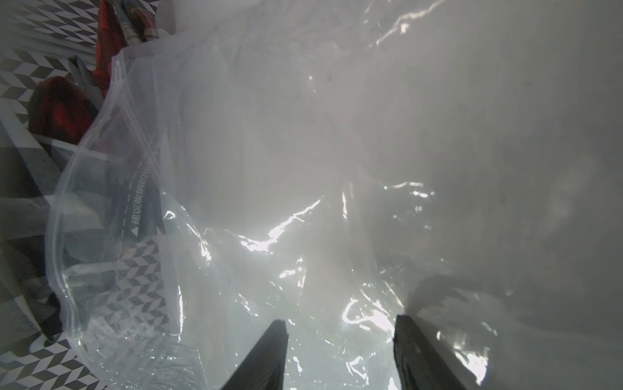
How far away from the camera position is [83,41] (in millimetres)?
505

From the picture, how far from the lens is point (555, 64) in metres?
0.055

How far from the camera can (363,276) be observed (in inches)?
4.24

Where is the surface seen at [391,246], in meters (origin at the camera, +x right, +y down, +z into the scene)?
(0.034, 0.019, 0.098)

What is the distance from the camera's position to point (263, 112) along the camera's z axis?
0.382 feet

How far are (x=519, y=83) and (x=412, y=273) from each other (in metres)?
0.070

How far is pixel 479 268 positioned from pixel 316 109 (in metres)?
0.085

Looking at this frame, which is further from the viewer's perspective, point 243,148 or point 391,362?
point 243,148

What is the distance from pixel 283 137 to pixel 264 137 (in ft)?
0.045

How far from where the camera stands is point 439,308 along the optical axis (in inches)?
3.36

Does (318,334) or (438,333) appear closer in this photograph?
(438,333)

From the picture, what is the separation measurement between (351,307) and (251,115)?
11.1 centimetres

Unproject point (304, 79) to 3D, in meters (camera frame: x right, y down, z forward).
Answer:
(-0.006, -0.051, 0.100)

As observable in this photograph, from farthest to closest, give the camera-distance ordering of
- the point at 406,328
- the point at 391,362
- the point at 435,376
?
1. the point at 391,362
2. the point at 406,328
3. the point at 435,376

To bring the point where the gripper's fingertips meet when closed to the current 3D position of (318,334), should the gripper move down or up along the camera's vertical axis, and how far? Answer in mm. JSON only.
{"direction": "down", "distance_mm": 22}

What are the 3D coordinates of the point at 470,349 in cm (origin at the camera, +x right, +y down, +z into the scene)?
(5.6, 5.1, 7.9)

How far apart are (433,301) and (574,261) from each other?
0.043m

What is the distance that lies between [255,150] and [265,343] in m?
0.088

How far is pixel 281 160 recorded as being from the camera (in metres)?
0.113

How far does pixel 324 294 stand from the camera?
12.2 cm

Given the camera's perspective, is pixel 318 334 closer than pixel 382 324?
No

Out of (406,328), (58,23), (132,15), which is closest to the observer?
(406,328)

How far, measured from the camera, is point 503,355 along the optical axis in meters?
0.073

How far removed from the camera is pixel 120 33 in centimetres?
23.2

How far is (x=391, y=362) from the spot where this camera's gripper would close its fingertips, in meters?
0.036

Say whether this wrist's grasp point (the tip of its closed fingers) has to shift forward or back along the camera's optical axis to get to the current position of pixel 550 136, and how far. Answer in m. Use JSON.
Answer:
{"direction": "back", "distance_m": 0.036}

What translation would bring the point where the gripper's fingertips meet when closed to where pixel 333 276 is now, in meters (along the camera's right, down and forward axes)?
(0.004, -0.012, 0.023)
